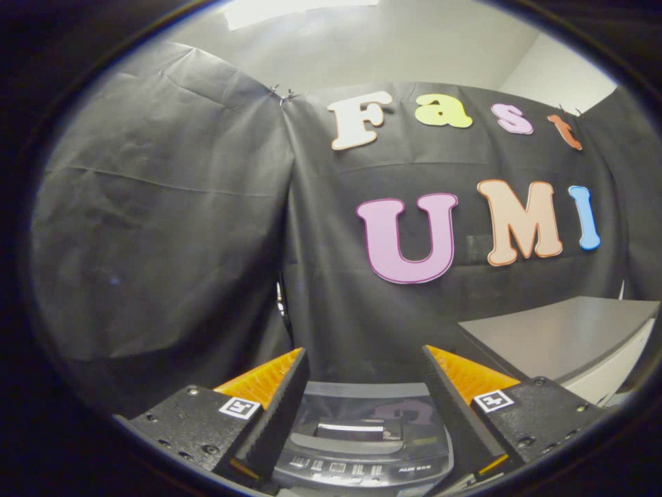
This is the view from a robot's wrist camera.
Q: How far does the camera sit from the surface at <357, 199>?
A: 58.6 cm.
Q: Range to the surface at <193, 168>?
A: 38.6 cm.
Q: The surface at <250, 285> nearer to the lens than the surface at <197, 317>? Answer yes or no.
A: No.
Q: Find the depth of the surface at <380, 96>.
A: 58.0 cm.
